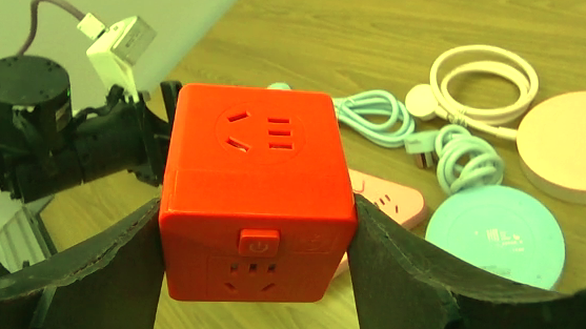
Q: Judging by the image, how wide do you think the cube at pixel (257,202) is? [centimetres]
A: 5.7 cm
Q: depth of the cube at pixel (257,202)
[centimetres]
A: 12.0 cm
